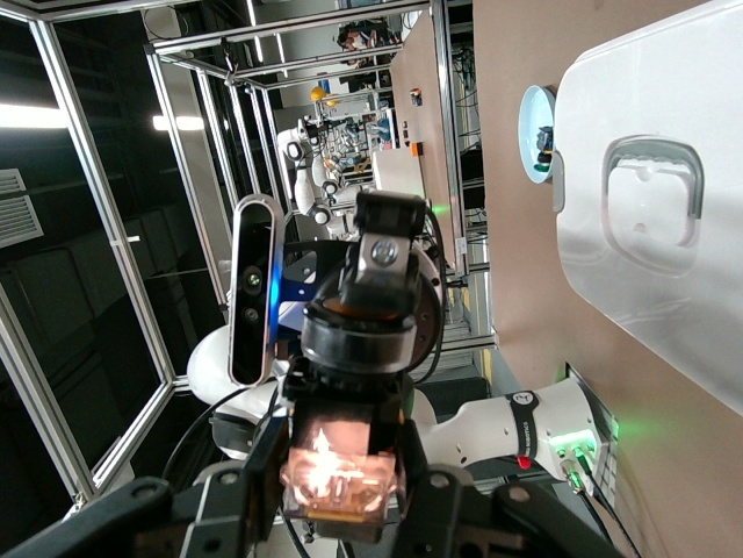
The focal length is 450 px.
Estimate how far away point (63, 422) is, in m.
1.02
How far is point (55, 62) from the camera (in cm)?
120.5
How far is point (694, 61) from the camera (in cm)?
26.3
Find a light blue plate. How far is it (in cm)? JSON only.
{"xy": [538, 104], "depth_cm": 87.3}
